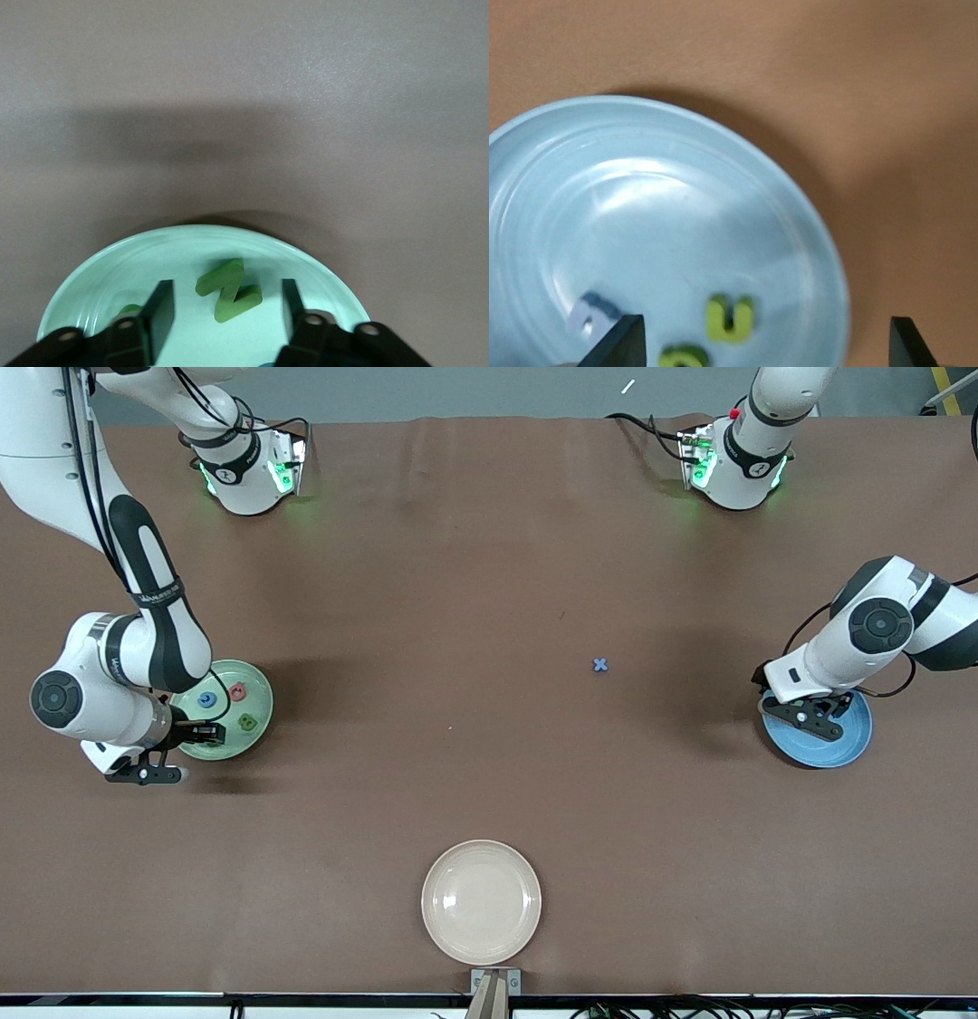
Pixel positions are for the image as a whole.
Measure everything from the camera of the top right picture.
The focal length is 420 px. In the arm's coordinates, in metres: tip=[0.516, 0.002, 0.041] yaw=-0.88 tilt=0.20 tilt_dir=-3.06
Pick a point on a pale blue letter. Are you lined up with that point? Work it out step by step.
Pale blue letter: at (592, 313)
Where the gripper would land: (782, 285)
Error right in the image ≈ -0.100 m
Error up in the image ≈ -0.017 m
Image right, in the arm's axes = (cos(yaw), sin(yaw)) = (cos(-0.88), sin(-0.88)) = (0.637, -0.771)
Image up, in the arm's axes = (-sin(yaw), cos(yaw)) = (0.771, 0.637)
Move = error right * image right + error up * image up = -0.100 * (0.637, -0.771) + (-0.017) * (0.771, 0.637) = (-0.077, 0.066) m
New position = tip + move = (0.516, 0.002) + (-0.077, 0.066) = (0.439, 0.068) m
Length of the move = sqrt((-0.077)^2 + 0.066^2) = 0.101 m
Lined up (within 0.02 m)? 0.101 >= 0.02, so no
